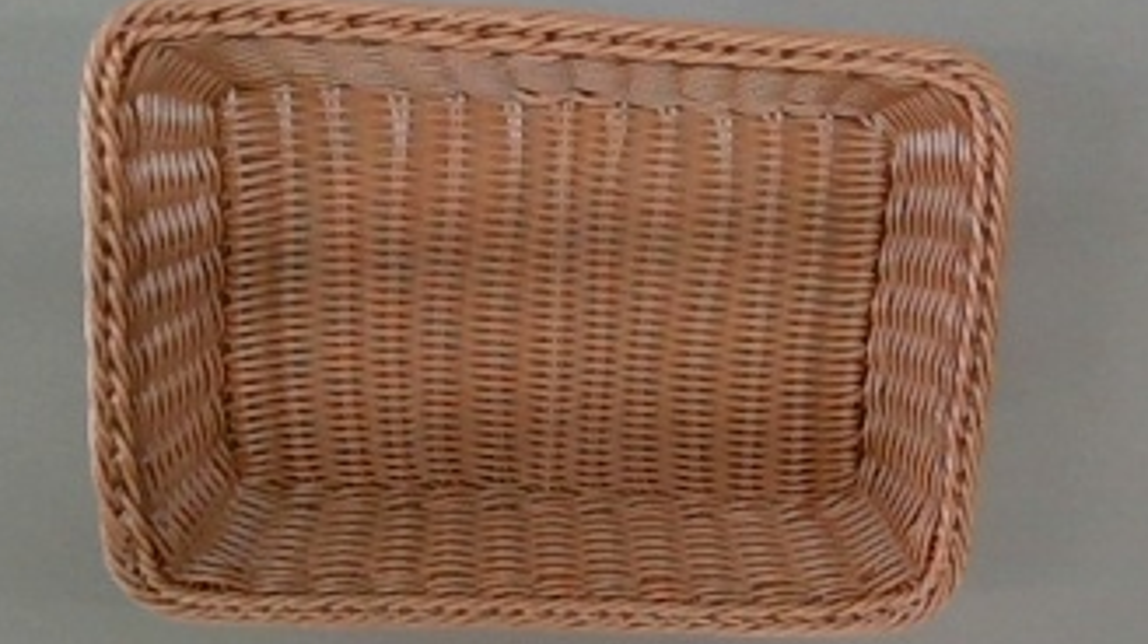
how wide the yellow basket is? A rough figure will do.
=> Edge to edge, the yellow basket spans 9 inches.
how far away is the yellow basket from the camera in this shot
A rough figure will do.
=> The distance between the lens and the yellow basket is 22 inches.
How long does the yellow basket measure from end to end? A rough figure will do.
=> In real life, the yellow basket is about 13 inches long.
